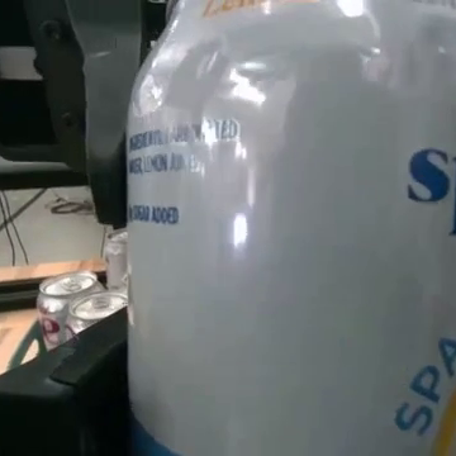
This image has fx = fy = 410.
Relative to the gripper, the silver can near (71,285) is on the left.
Distance from the claw tips to the white can near (333,145) is estimated at 0.07 meters.
